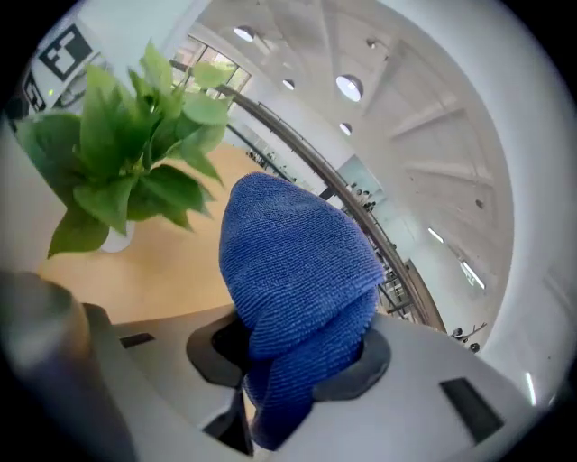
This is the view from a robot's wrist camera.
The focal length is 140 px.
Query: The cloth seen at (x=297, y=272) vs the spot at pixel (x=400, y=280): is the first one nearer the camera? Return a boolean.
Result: True
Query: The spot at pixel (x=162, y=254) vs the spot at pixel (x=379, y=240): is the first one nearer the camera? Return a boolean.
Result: True
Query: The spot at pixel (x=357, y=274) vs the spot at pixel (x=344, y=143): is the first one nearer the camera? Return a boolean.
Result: True
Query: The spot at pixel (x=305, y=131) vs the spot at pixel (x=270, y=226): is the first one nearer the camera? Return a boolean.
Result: False
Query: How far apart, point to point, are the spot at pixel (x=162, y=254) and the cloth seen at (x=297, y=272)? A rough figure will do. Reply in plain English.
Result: About 275 millimetres apart.
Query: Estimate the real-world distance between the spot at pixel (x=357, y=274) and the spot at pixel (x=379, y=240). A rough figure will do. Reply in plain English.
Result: Roughly 991 millimetres.
